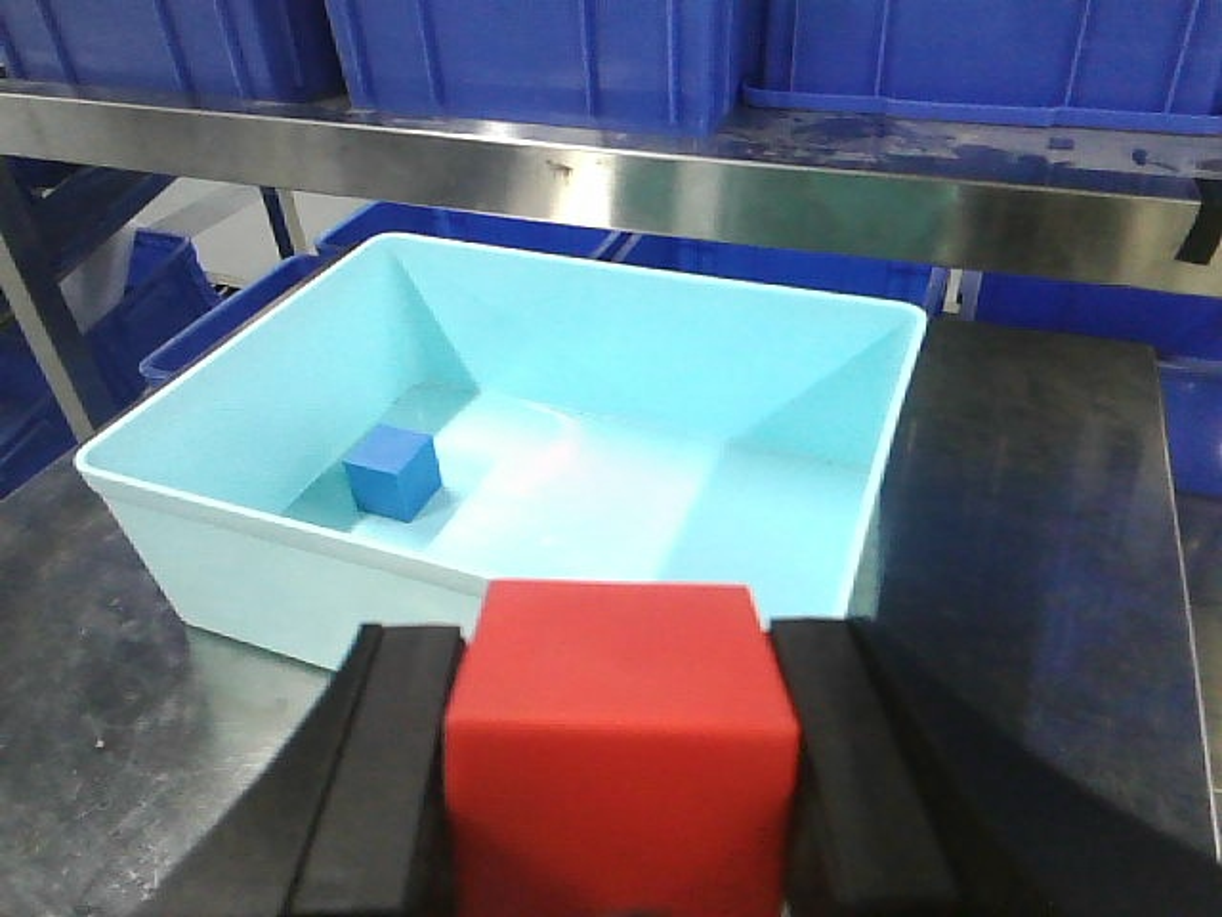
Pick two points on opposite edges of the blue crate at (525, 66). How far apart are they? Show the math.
True size ≈ 32.9 cm
Edge pixels: (344, 66), (755, 66)
Apparent size = 755 - 344 = 411 px
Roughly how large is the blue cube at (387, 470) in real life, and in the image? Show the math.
True size ≈ 5.3 cm
Edge pixels: (344, 460), (440, 484)
Apparent size = sqrt((440 - 344)^2 + (484 - 460)^2) = 99 px
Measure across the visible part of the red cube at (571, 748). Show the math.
True size ≈ 3.3 cm
Edge pixels: (445, 748), (797, 748)
Apparent size = 797 - 445 = 352 px
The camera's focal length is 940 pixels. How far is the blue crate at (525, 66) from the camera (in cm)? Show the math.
Distance = focal length * true size / apparent size = 940 * 32.9 / 411 = 75.2 cm
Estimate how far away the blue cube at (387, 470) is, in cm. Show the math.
Distance = focal length * true size / apparent size = 940 * 5.3 / 99 = 50.3 cm
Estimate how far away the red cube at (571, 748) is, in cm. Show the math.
Distance = focal length * true size / apparent size = 940 * 3.3 / 352 = 8.8 cm
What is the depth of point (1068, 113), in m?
0.691
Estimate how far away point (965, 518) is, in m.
0.492
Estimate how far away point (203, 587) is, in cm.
42.2
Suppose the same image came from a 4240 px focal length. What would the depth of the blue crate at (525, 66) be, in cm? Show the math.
Distance = focal length * true size / apparent size = 4240 * 32.9 / 411 = 339.4 cm
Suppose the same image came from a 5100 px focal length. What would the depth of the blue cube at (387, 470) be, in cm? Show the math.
Distance = focal length * true size / apparent size = 5100 * 5.3 / 99 = 273.0 cm
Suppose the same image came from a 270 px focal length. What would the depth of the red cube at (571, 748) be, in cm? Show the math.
Distance = focal length * true size / apparent size = 270 * 3.3 / 352 = 2.5 cm
